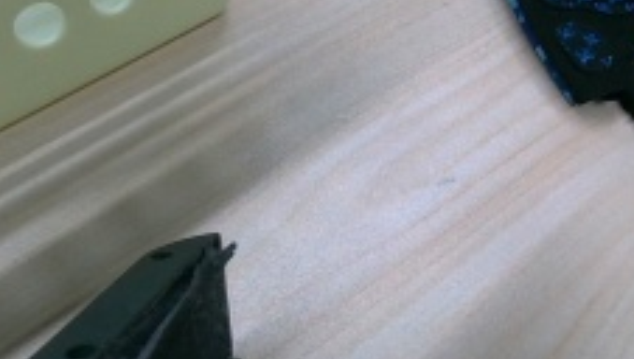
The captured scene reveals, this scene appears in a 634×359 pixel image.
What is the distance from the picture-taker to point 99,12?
0.426ft

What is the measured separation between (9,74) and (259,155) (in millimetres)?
49

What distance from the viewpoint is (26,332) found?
4.53 inches

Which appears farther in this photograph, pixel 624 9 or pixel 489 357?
pixel 624 9

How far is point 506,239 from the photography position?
12.8 cm

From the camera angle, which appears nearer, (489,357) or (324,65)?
(489,357)

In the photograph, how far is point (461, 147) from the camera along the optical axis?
0.141 metres

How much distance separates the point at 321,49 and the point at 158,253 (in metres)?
0.081

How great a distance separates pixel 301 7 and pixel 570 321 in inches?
4.02

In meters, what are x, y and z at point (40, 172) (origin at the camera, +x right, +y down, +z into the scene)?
(-0.055, -0.001, 0.133)

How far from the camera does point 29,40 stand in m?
0.124

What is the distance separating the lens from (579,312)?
0.391ft

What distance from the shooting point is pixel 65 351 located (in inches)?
2.58

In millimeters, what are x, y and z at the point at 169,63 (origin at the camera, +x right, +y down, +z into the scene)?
(-33, -27, 150)

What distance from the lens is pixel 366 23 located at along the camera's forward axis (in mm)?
160

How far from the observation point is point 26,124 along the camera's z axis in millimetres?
138

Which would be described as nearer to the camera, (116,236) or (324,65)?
(116,236)

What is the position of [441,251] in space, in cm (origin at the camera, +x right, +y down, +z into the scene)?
(2.7, 1.5, 12.6)

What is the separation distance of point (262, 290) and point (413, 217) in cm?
3.6

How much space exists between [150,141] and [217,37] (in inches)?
1.31

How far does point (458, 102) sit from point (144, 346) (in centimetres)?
10.1
